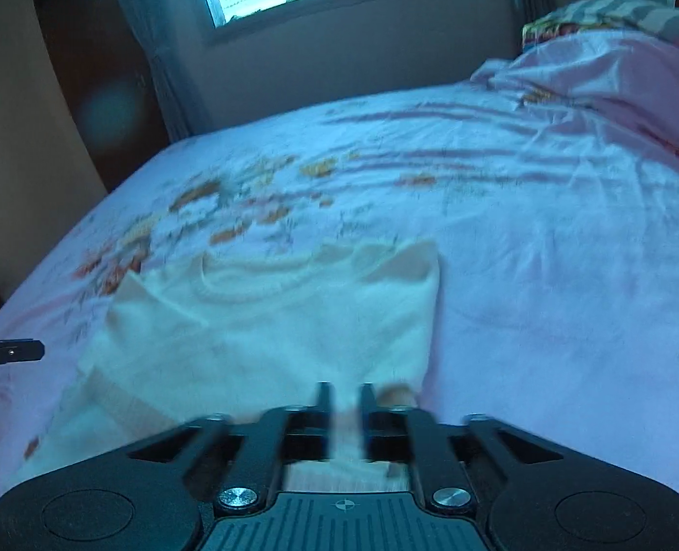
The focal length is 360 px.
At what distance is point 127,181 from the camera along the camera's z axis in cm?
106.0

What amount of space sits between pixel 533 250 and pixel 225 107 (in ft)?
6.492

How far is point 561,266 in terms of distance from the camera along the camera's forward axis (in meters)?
0.284

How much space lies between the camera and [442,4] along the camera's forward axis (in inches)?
52.34

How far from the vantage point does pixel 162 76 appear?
1636 millimetres

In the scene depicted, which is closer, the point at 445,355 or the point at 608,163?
the point at 445,355

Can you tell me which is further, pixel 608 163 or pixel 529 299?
pixel 608 163

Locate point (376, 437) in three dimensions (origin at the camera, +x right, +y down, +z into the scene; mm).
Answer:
(10, 42, 88)

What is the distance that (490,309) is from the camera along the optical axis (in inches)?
10.68

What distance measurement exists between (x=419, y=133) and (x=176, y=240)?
1.520 feet

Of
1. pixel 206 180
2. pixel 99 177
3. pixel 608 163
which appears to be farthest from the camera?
pixel 99 177

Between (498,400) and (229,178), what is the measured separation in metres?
0.650

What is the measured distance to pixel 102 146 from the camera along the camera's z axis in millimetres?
2131

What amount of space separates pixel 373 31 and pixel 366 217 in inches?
60.91

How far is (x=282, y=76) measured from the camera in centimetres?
168.8

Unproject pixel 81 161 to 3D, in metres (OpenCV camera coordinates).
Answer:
(-1.967, -0.918, 2.174)

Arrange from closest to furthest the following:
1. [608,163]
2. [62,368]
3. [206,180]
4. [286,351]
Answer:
1. [286,351]
2. [62,368]
3. [608,163]
4. [206,180]

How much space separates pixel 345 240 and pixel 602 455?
12.61 inches

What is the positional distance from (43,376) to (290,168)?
1.752 feet

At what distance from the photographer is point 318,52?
158.9 cm

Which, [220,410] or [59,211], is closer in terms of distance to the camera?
[220,410]

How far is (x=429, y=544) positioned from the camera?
0.043 meters

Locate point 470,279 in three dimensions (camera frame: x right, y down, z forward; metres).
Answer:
(0.114, 0.002, 0.302)
